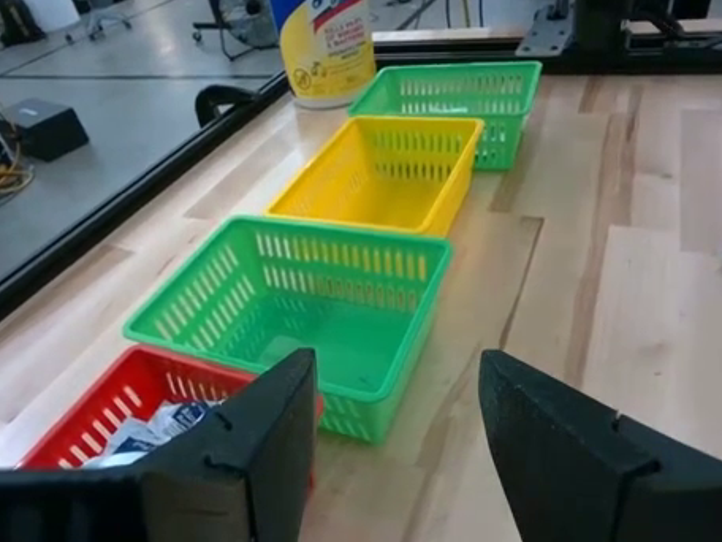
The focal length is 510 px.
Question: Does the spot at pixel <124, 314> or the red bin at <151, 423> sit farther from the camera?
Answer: The spot at pixel <124, 314>.

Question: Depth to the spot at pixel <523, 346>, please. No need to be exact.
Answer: Around 29 cm.

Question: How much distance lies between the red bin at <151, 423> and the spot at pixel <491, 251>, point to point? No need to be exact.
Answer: Around 24 cm.

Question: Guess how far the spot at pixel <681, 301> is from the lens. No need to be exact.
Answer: Around 30 cm.

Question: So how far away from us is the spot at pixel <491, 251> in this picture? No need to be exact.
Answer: Around 36 cm.

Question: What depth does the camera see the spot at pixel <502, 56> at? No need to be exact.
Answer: Around 61 cm.

